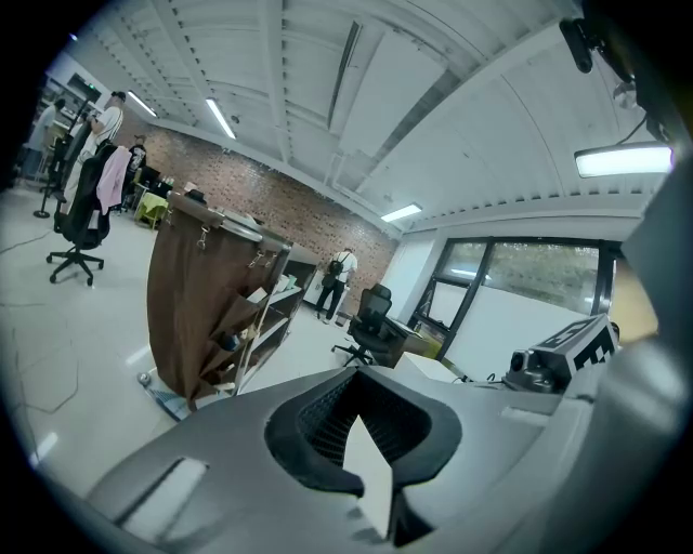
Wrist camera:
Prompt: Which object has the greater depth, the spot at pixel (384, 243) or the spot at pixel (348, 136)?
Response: the spot at pixel (384, 243)

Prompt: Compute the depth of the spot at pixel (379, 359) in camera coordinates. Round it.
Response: 2.2 meters

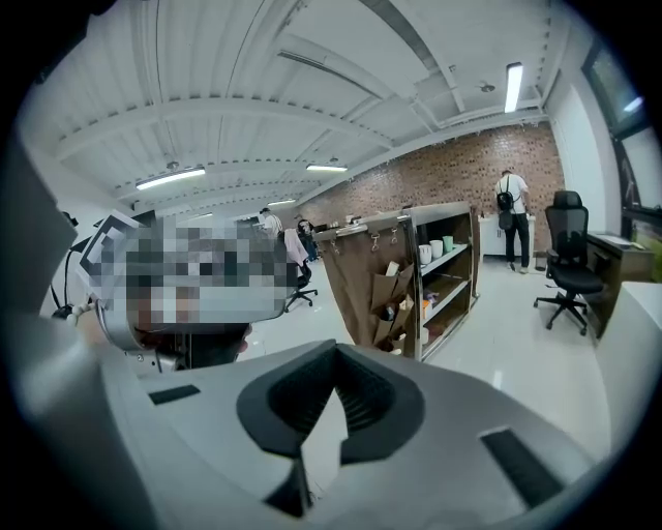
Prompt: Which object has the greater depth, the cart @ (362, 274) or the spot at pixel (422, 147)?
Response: the spot at pixel (422, 147)

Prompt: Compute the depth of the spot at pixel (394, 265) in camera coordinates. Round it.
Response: 0.5 meters

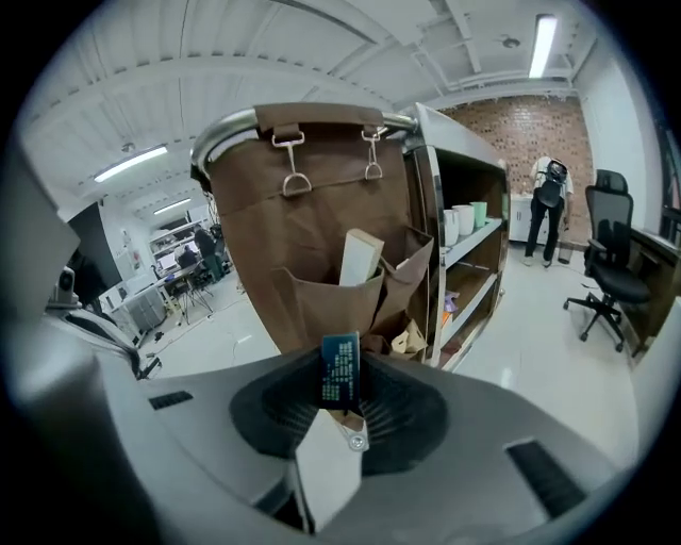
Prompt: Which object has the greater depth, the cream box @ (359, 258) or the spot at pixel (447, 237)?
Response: the spot at pixel (447, 237)

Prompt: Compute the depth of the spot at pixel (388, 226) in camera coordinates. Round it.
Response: 0.2 meters

